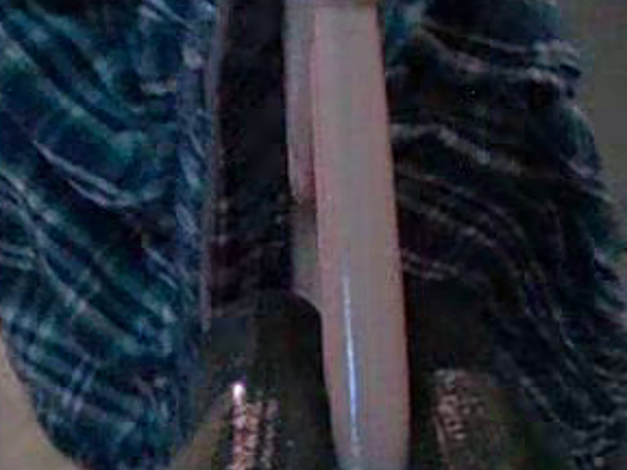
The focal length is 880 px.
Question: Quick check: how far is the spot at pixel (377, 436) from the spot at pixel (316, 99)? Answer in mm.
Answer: 33 millimeters

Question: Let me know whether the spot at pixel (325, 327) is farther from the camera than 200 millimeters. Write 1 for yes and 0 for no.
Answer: 0

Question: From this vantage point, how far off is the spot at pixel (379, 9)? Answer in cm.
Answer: 8.9 centimeters

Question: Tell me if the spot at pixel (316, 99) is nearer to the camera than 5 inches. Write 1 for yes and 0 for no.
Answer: 1

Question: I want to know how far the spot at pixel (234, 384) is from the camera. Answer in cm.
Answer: 6.8 centimeters

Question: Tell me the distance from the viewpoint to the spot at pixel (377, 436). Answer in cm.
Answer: 6.7 centimeters

